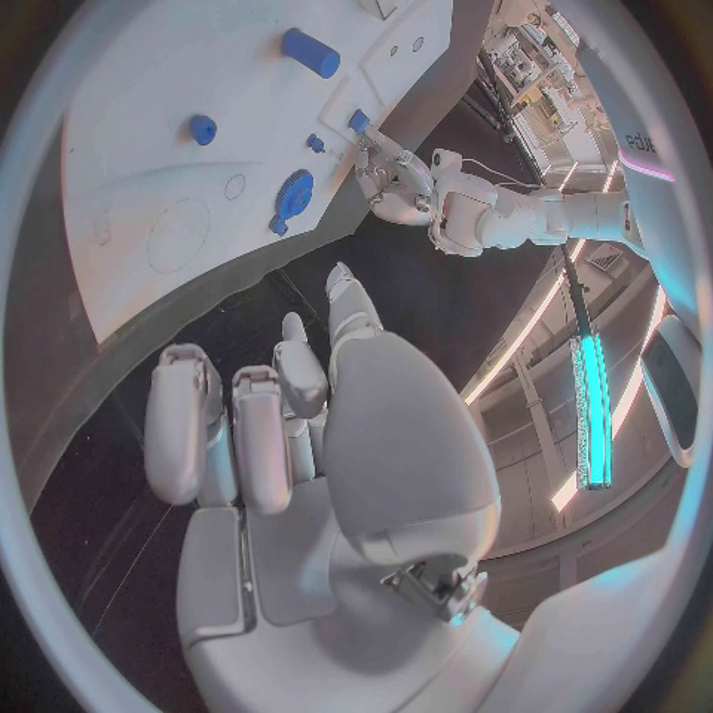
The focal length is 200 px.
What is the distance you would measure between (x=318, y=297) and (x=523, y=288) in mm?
1362

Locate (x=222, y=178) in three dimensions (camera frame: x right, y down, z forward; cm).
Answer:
(-10.6, -11.8, 12.1)

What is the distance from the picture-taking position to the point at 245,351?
0.707m

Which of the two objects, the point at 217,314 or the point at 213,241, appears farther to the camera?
the point at 217,314

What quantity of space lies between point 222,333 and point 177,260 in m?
0.577

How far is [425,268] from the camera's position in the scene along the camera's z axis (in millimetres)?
1030

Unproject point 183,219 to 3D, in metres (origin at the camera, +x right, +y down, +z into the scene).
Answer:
(-0.133, -0.088, 0.113)

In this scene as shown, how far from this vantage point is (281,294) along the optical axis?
789 millimetres

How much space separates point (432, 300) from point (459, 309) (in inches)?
7.35

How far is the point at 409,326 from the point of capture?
112.4 centimetres

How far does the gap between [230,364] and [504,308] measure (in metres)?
1.552

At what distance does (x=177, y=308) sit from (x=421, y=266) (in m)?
1.094

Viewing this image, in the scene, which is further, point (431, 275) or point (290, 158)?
point (431, 275)

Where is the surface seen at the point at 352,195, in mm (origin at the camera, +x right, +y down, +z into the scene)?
(7, -318, 433)

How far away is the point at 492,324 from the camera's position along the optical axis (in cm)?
111.5

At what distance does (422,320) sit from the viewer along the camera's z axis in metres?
1.115

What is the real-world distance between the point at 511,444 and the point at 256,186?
10.340 ft

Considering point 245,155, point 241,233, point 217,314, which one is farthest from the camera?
point 217,314

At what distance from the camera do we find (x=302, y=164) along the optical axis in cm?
19.7

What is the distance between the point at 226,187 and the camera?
0.434 feet

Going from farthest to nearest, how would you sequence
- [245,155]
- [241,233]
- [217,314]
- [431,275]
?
[431,275] > [217,314] > [241,233] > [245,155]

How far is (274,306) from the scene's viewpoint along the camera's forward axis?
772 millimetres

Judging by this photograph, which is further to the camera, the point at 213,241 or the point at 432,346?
the point at 432,346
